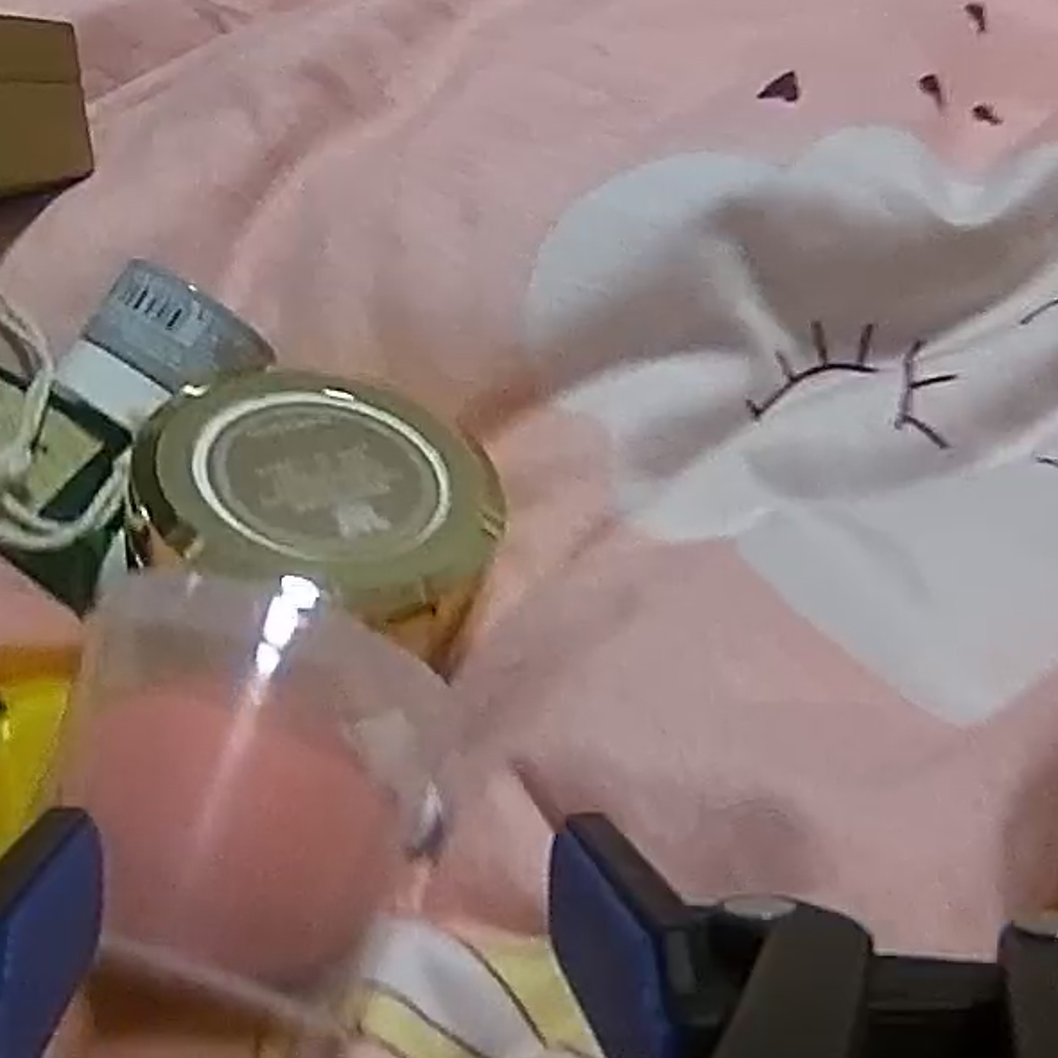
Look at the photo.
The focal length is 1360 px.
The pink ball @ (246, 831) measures 5.4 centimetres across.
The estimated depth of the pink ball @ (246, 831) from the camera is 19.7 centimetres.
